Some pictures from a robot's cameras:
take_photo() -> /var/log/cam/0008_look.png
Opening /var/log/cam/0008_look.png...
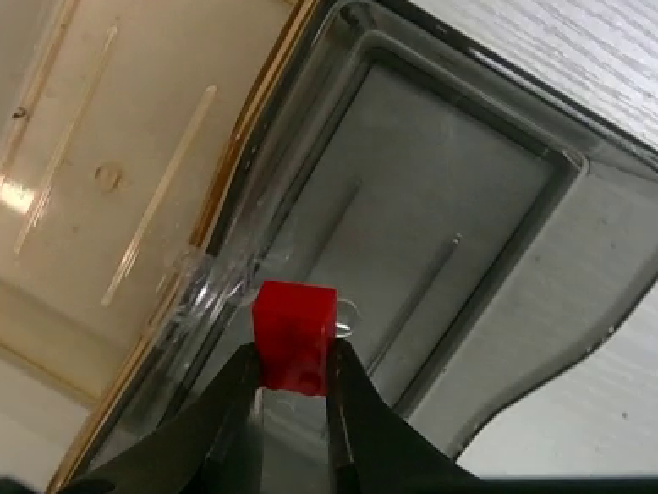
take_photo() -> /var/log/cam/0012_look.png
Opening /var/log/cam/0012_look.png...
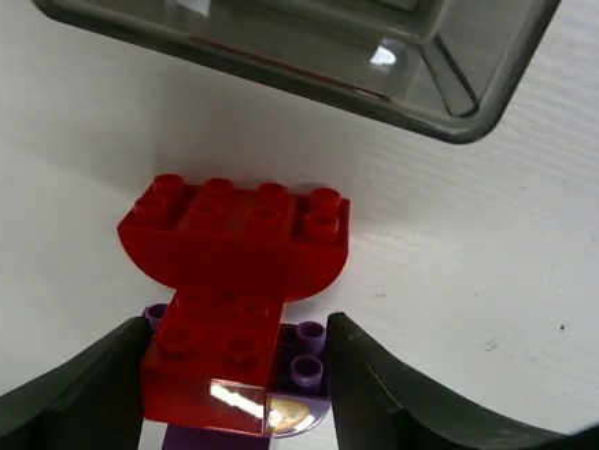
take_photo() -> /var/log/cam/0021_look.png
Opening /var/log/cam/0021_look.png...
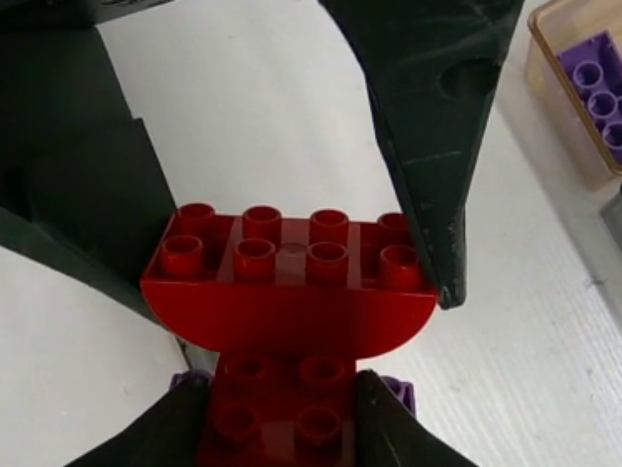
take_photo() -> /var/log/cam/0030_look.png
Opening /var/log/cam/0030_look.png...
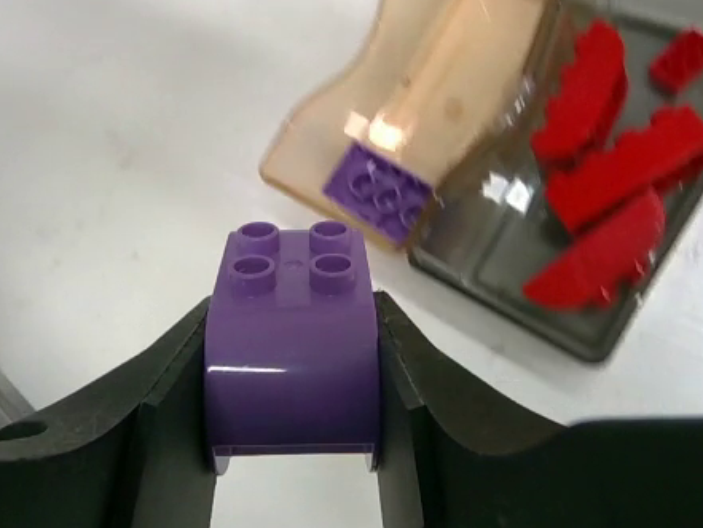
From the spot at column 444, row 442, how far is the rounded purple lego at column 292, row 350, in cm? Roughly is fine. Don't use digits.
five centimetres
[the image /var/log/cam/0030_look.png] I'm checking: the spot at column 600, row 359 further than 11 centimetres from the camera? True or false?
true
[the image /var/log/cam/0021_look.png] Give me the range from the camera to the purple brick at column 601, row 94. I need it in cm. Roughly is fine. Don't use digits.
thirty-two centimetres
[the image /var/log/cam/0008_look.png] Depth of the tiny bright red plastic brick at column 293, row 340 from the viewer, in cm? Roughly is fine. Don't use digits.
fourteen centimetres
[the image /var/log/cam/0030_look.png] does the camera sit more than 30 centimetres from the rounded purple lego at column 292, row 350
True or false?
false
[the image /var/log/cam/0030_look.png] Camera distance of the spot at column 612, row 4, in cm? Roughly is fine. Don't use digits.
twenty-eight centimetres
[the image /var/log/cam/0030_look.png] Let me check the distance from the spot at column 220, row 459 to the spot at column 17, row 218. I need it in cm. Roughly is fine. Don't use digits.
thirty-seven centimetres
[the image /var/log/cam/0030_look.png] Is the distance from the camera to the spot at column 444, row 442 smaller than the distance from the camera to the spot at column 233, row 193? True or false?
true
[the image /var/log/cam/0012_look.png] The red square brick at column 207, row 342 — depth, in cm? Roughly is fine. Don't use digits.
thirteen centimetres
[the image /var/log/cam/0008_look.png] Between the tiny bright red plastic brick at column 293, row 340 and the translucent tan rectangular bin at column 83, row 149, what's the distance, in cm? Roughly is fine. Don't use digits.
ten centimetres
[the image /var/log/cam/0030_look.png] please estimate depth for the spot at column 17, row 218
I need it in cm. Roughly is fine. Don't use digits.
forty-three centimetres
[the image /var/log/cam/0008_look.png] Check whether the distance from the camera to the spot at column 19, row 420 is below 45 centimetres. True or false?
true
